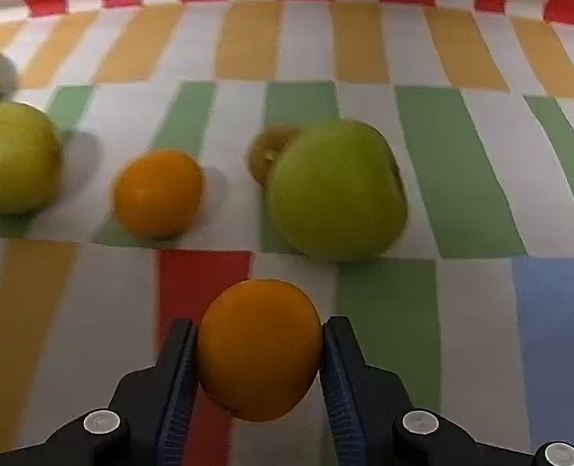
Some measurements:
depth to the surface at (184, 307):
0.167 m.
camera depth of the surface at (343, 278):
0.175 m.
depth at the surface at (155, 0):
0.323 m.
